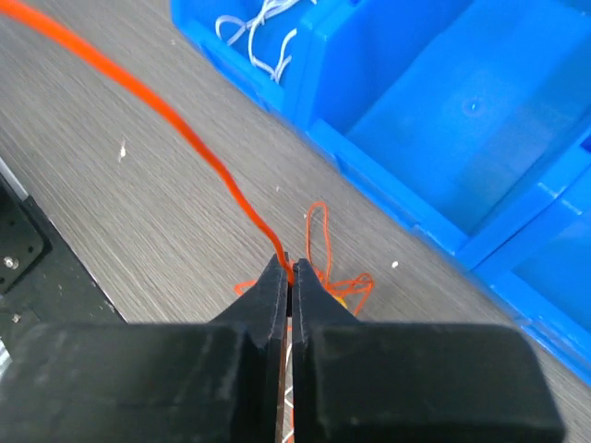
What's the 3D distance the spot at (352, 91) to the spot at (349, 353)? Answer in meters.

0.25 meters

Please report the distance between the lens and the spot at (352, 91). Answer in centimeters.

26 centimeters

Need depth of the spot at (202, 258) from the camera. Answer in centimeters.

31 centimeters

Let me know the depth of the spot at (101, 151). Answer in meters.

0.36 meters

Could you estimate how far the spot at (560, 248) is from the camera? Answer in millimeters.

246 millimeters

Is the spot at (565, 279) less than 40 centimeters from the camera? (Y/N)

Y

